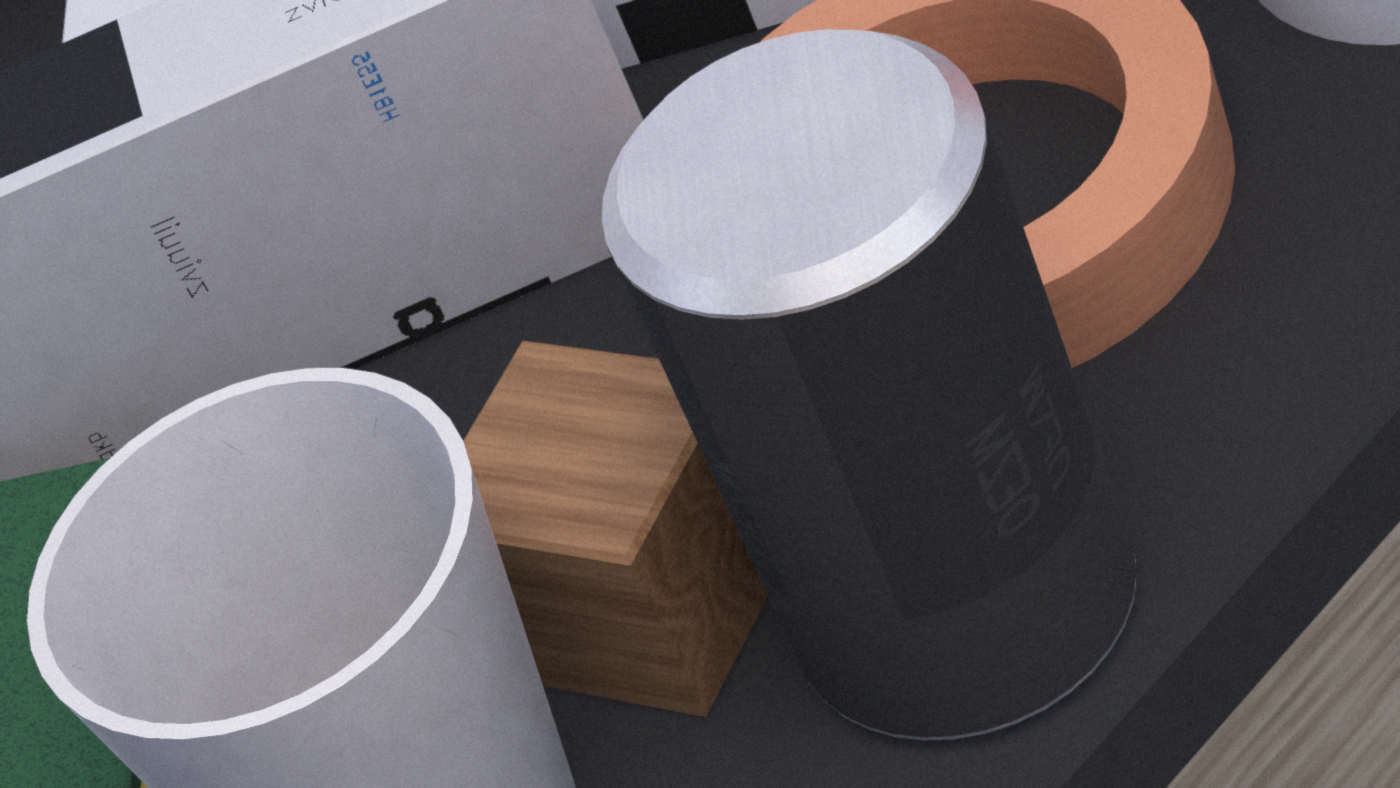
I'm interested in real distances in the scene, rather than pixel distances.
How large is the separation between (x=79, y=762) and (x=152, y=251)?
0.371 feet

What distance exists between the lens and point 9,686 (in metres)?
0.701

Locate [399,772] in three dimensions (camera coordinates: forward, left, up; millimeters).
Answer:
(598, 50, -63)

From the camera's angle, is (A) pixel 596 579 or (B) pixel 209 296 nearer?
(A) pixel 596 579

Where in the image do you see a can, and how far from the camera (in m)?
[876, 378], 0.581 m

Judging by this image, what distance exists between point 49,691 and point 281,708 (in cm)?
13.4

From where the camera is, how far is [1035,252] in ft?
2.285

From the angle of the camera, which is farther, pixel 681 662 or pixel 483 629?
pixel 681 662

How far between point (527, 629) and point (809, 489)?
0.095 metres

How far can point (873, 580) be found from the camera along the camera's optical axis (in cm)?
61.6

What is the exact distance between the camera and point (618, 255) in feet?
1.930

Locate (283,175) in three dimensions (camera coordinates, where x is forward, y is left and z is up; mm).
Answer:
(732, 85, 45)

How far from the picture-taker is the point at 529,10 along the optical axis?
2.368ft

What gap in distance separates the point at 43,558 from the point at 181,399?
0.482ft

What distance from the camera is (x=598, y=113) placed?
2.438 ft

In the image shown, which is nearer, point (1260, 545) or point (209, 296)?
point (1260, 545)

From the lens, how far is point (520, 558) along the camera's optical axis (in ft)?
2.153

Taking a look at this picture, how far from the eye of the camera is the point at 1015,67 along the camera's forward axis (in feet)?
2.513
